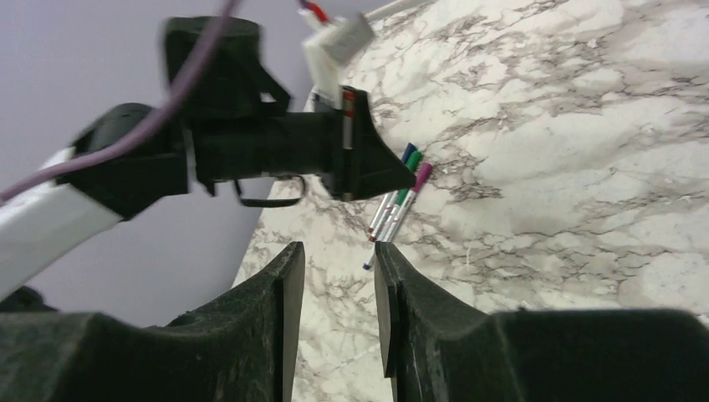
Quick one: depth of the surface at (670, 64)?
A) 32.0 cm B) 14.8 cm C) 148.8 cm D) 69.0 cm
A

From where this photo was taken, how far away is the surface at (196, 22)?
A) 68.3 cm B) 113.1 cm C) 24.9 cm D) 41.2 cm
C

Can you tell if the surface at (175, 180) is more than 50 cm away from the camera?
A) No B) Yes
A

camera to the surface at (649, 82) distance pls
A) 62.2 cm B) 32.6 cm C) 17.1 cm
B

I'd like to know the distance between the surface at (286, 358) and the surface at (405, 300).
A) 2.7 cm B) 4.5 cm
B

